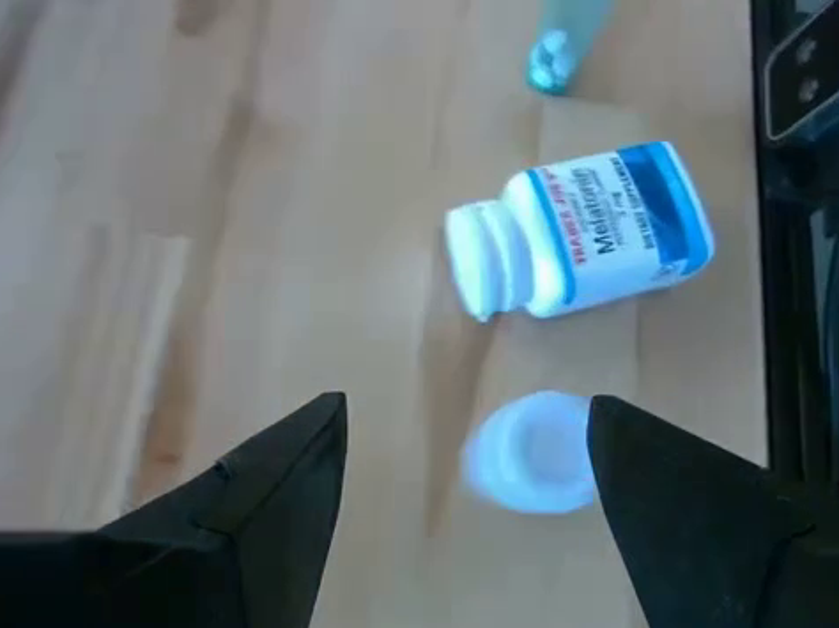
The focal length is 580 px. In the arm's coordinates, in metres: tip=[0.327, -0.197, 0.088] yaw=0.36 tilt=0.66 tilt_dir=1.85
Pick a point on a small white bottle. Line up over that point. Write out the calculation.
Small white bottle: at (609, 232)
Spot straight below the gripper: (439, 461)
Error right in the picture ≈ 0.053 m
Error up in the picture ≈ 0.071 m
Picture right, in the arm's axes = (cos(yaw), sin(yaw)) = (cos(0.36), sin(0.36)) = (0.936, 0.352)
Picture up, in the arm's axes = (-sin(yaw), cos(yaw)) = (-0.352, 0.936)
Move = error right × picture right + error up × picture up = 0.053 × (0.936, 0.352) + 0.071 × (-0.352, 0.936) = (0.025, 0.085) m
Target = tip + move = (0.327, -0.197) + (0.025, 0.085) = (0.352, -0.112) m
Length of the move = √(0.025² + 0.085²) = 0.089 m
Lined up before the move (within 0.02 m)? 0.089 ≥ 0.02, so no
